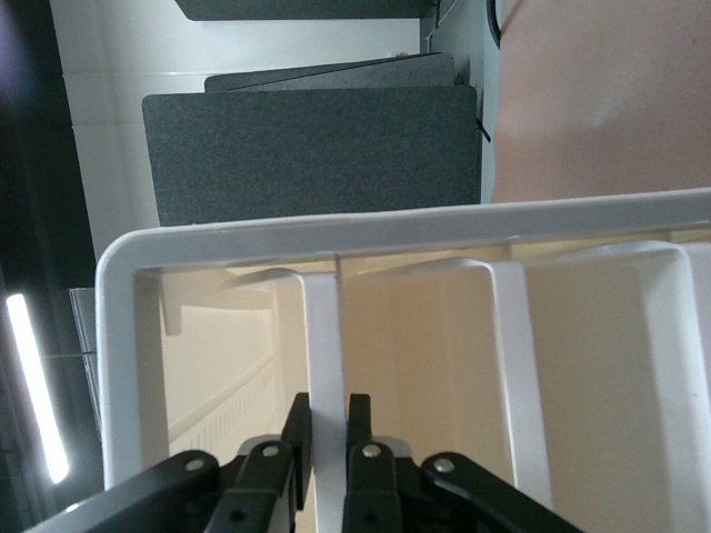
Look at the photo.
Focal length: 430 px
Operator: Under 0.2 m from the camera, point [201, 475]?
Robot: Yes.
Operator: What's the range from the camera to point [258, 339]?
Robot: 0.245 m.
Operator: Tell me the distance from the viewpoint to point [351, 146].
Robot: 2.477 m.
